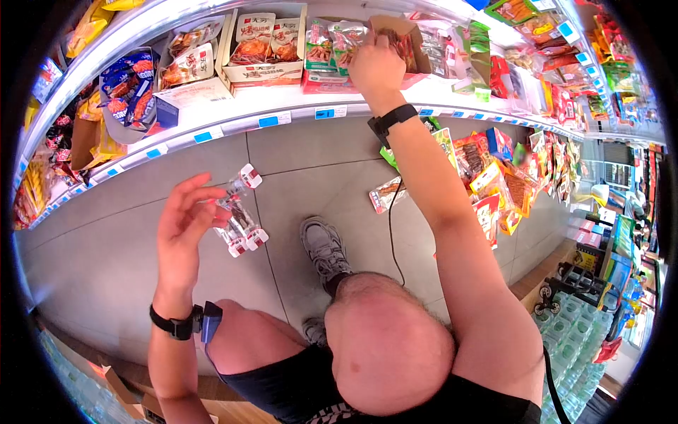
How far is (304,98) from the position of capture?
0.47 m

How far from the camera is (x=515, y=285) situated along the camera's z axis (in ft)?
3.30

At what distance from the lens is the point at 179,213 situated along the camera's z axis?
21.3cm

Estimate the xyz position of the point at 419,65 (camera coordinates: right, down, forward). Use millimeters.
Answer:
(186, -350, 425)

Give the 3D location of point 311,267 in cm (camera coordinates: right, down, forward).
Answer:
(-9.9, 18.4, 64.7)

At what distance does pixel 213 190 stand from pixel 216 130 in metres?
0.29

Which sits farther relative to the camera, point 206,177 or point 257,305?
point 257,305

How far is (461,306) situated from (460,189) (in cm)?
17.0

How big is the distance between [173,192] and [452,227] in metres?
0.38

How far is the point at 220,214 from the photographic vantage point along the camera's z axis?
263 mm

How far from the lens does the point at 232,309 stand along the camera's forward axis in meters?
0.36

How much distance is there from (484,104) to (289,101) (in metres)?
0.68

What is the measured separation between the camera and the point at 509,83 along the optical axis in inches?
18.65

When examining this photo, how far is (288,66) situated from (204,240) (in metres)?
0.53

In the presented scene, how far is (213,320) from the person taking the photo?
24.0 cm

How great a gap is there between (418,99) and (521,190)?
63.1 cm

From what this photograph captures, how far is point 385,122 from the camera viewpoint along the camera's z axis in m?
0.33

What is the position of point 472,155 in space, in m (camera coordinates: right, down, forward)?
(0.501, -0.204, 0.719)

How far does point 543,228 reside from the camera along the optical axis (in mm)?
1013
